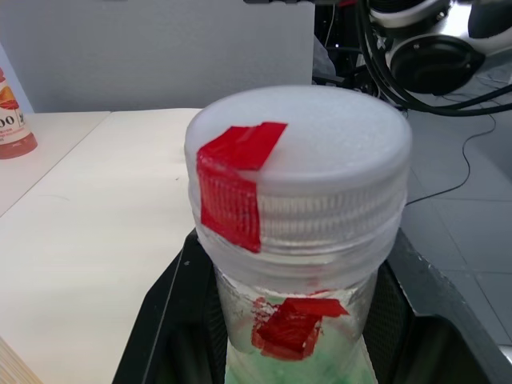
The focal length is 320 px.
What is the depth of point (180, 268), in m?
0.066
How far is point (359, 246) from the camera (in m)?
0.055
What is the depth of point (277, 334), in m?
0.061
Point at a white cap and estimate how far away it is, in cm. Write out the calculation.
Location: (337, 244)
Opposite edges: (189, 188), (406, 188)
Apparent size = 406 − 189 = 217 px
True size ≈ 4.0 cm
Distance = focal length × true size / apparent size = 320 × 4.0 / 217 = 5.9 cm
